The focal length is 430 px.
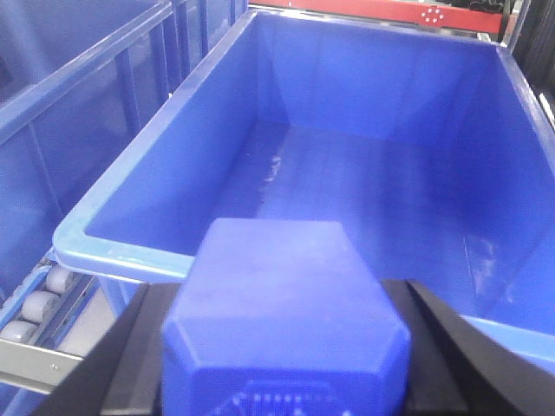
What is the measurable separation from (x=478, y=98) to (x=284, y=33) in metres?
0.275

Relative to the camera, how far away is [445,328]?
3.39 inches

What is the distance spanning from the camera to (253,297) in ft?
0.254

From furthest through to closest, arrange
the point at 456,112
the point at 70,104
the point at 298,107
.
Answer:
the point at 298,107 > the point at 456,112 > the point at 70,104

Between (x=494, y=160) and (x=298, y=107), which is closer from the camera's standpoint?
(x=494, y=160)

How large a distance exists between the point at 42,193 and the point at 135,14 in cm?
35.2

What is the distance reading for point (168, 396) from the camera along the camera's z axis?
67mm

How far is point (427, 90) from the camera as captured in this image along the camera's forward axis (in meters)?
0.595

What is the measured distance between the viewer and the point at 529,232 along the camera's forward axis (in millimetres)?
371

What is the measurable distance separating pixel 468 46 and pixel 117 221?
1.591 feet

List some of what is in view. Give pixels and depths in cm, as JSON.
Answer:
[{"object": "open blue bin", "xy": [121, 247], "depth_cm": 26.6}]

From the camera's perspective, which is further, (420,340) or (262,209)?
(262,209)

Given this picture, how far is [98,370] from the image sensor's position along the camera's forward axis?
0.252ft

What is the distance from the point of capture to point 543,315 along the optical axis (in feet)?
1.074

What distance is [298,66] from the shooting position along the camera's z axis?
2.039 feet

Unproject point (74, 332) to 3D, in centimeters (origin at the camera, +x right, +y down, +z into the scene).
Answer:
(-20.8, 14.3, 44.4)

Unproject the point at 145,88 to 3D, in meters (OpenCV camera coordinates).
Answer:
(-0.182, -0.145, 0.595)
